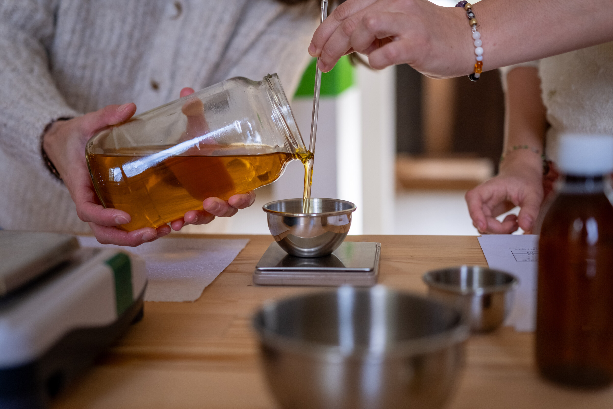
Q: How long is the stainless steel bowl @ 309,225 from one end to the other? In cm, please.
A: 7.1 cm.
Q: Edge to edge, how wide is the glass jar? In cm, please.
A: 8.9 cm.
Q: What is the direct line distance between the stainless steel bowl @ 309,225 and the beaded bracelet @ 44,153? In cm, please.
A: 31.3 cm.
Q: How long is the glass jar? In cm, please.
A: 18.4 cm.
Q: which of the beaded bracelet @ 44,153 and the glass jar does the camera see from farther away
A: The beaded bracelet.
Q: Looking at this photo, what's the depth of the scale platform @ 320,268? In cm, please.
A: 68.9 cm.
